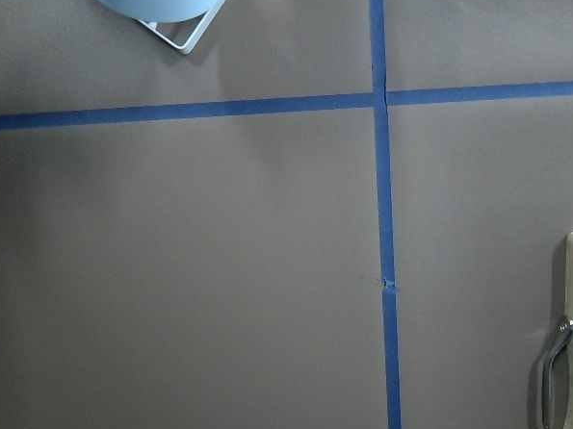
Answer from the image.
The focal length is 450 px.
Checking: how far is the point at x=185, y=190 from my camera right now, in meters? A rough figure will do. Close to 0.32 meters.
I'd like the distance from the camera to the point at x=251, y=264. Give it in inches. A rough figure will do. Roughly 13 inches from the viewpoint.
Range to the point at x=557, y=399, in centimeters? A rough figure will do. About 33 centimeters from the camera.
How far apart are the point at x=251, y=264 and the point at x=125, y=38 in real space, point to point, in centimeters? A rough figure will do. The distance is about 18 centimeters.
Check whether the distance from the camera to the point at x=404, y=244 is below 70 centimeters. Yes
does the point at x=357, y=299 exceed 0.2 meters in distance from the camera Yes
